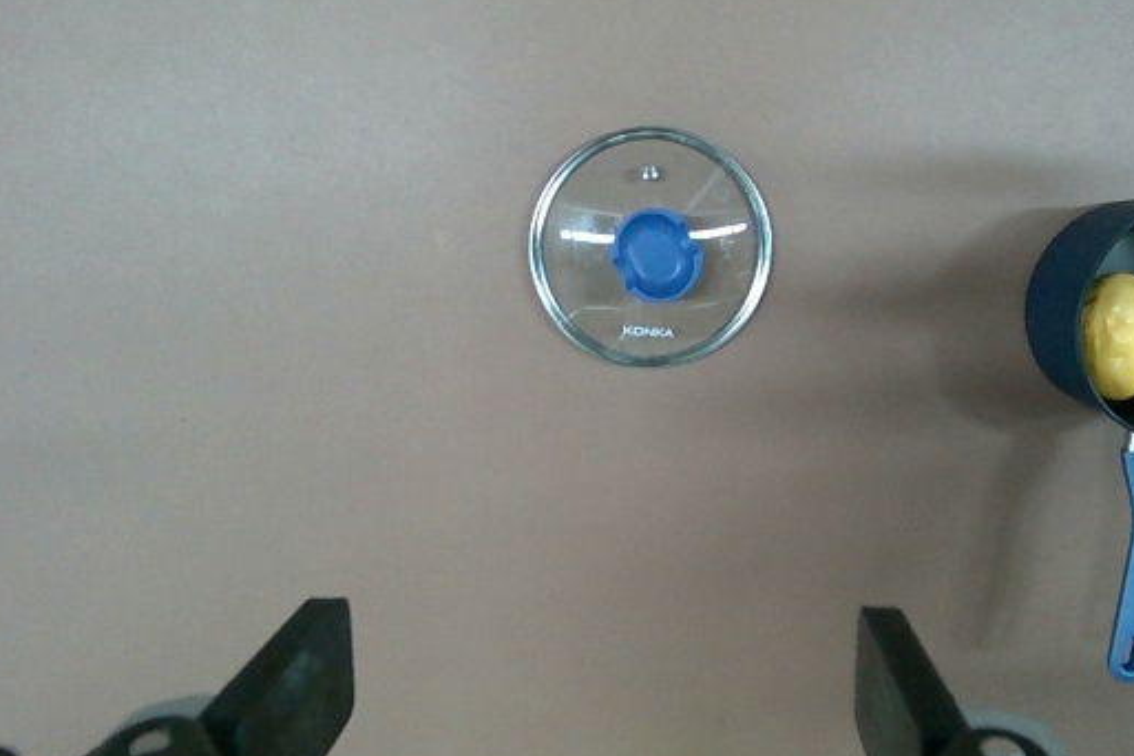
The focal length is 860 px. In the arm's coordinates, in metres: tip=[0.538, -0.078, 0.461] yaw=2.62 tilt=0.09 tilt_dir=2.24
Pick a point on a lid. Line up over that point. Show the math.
Lid: at (648, 233)
Spot straight below the gripper: (591, 341)
Offset right in the picture ~ 0.039 m
Offset up in the picture ~ 0.078 m
Picture right, in the arm's axes = (cos(yaw), sin(yaw)) = (cos(2.62), sin(2.62)) = (-0.867, 0.498)
Picture up, in the arm's axes = (-sin(yaw), cos(yaw)) = (-0.498, -0.867)
Move = offset right * picture right + offset up * picture up = 0.039 * (-0.867, 0.498) + 0.078 * (-0.498, -0.867) = (-0.073, -0.048) m
New position = tip + move = (0.538, -0.078) + (-0.073, -0.048) = (0.465, -0.126) m
Length of the move = sqrt((-0.073)**2 + (-0.048)**2) = 0.087 m
Lined up already (within 0.02 m)? 0.087 >= 0.02, so no
